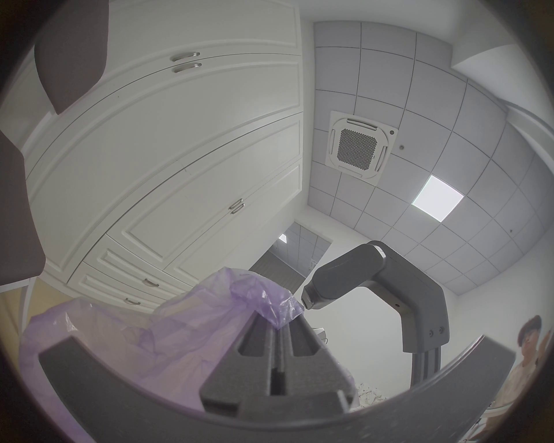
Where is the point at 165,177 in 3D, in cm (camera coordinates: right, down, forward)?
(-46.5, -18.5, 51.9)

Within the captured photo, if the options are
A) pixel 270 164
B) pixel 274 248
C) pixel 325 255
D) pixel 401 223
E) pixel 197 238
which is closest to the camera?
pixel 197 238

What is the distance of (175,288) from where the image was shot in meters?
0.842

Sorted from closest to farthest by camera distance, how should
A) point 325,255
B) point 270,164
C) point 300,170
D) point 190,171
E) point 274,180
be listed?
point 190,171, point 270,164, point 274,180, point 300,170, point 325,255

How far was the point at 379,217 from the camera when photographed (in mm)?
2219

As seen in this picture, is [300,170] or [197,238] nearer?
[197,238]

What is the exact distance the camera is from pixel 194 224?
2.488ft

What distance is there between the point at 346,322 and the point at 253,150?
8.360 feet

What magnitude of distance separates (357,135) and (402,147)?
1.904 ft

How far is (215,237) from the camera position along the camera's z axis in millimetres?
936

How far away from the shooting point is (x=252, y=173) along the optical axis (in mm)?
902

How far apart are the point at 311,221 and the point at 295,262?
139.92 inches

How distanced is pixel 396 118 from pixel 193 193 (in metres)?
2.070

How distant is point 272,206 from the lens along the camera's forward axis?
128.4cm

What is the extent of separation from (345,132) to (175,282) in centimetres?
240.5

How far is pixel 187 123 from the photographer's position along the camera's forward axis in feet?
1.549

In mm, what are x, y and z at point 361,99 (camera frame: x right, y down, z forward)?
(989, -1432, 1290)

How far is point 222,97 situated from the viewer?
0.509 m

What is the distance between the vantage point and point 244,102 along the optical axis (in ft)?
1.962

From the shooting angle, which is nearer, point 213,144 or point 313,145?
point 213,144

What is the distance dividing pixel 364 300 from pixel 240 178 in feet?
8.335

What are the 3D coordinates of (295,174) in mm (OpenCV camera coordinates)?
(162, -425, 1291)

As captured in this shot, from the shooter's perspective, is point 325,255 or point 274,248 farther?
point 274,248
